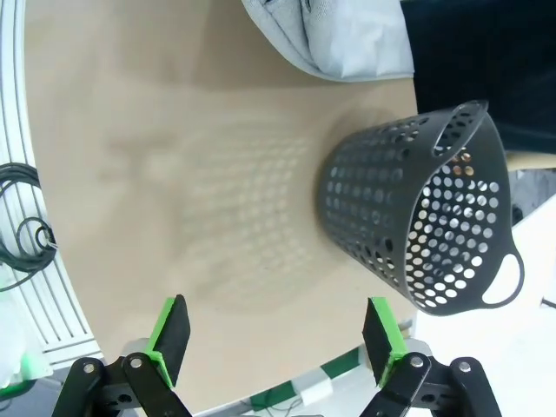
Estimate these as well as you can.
Pixel x=251, y=135 lies at roughly 39.3 cm from the camera.
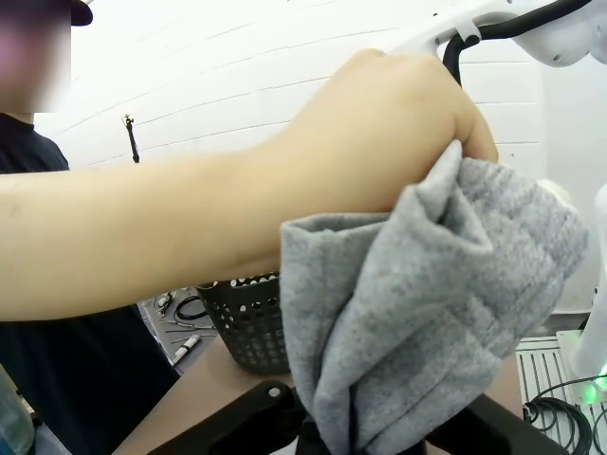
Pixel x=198, y=84 lies at roughly 194.4 cm from the camera.
